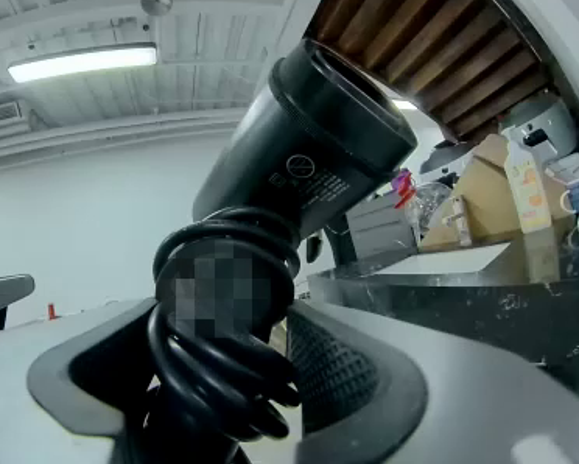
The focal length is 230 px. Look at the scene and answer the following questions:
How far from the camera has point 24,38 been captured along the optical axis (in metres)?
0.616

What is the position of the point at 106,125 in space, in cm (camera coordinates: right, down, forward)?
(-179.9, -101.7, 169.6)

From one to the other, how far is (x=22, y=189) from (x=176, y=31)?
2.517 metres

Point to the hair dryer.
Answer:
[326, 161]

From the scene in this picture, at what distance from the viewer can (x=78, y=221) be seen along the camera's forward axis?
74.61 inches

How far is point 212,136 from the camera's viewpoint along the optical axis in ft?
8.706

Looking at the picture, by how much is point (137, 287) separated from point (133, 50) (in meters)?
2.250

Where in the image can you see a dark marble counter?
(472,301)

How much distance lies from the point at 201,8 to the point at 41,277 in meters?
3.081

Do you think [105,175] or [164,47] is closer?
[164,47]

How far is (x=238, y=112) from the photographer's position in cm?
234.3

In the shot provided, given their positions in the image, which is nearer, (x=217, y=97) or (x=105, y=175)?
(x=105, y=175)

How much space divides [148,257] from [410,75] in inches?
131.91

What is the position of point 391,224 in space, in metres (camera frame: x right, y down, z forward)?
(0.592, -0.026, 1.393)

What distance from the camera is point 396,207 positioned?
3.571ft

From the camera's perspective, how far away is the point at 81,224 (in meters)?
1.912

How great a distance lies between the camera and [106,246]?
6.677ft

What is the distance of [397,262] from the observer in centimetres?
98.0
